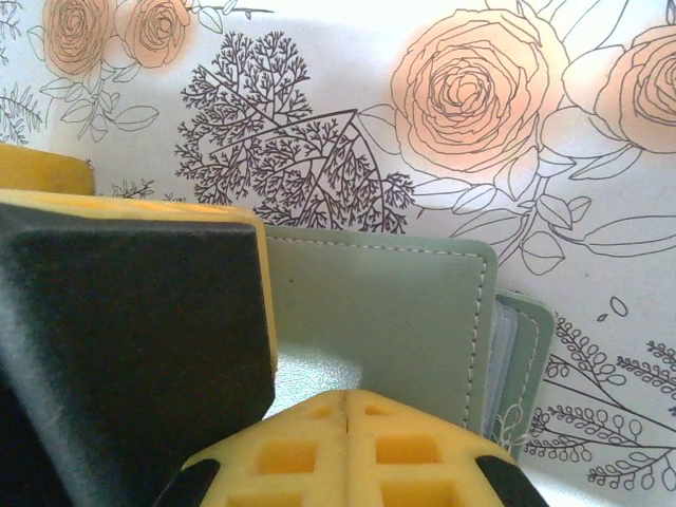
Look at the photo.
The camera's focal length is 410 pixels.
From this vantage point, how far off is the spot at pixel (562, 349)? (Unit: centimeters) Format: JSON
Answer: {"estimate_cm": 9.3}
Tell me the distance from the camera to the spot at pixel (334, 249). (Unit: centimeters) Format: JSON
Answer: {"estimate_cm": 9.6}
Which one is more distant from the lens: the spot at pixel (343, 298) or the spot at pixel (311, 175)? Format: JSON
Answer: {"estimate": "spot at pixel (311, 175)"}
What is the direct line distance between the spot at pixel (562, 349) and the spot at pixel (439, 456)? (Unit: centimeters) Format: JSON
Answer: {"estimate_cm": 4.5}
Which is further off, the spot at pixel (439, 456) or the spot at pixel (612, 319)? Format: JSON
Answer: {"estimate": "spot at pixel (612, 319)"}
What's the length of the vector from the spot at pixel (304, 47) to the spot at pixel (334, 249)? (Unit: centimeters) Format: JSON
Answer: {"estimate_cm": 6.1}
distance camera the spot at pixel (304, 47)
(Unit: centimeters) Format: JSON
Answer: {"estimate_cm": 11.5}
